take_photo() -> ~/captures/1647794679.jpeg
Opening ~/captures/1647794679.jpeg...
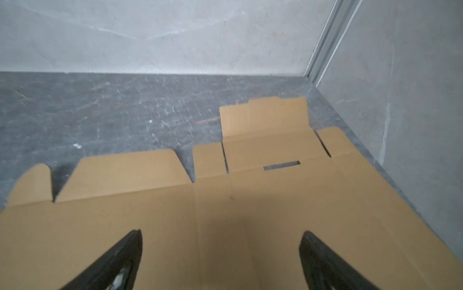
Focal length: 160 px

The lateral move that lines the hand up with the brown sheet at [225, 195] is 0.7 centimeters right.
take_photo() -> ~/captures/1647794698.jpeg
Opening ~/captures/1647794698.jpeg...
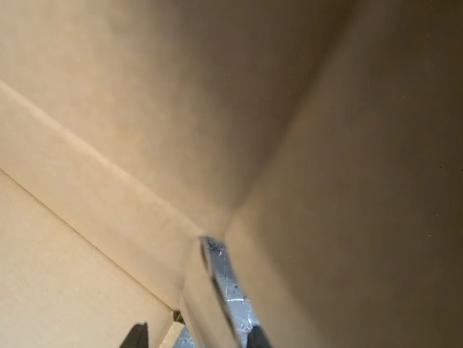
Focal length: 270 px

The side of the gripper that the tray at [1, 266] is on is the left.
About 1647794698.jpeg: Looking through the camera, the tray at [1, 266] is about 23.0 centimeters away.
